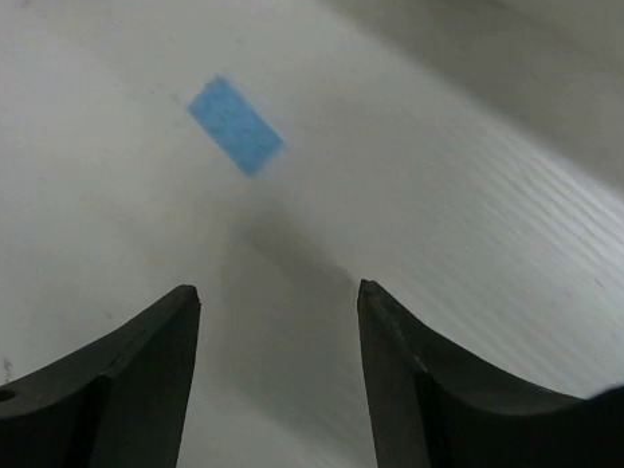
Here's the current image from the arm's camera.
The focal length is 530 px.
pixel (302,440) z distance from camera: 0.166 meters
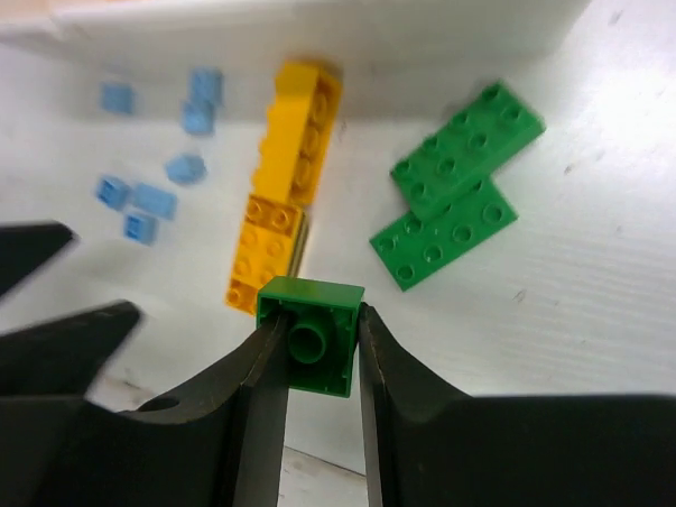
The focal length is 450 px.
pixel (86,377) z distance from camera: 0.177 meters
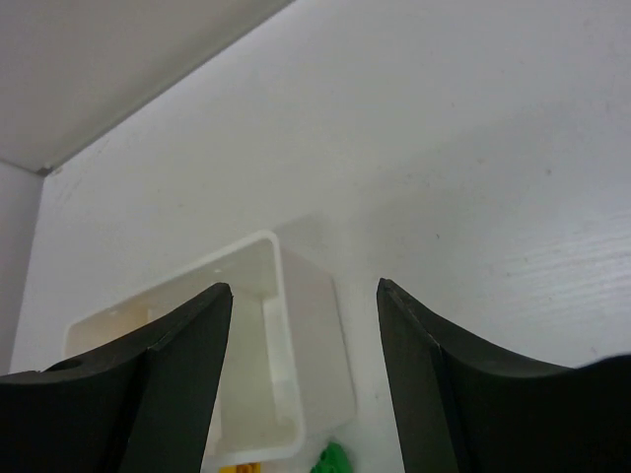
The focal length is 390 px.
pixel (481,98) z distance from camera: 0.309 meters
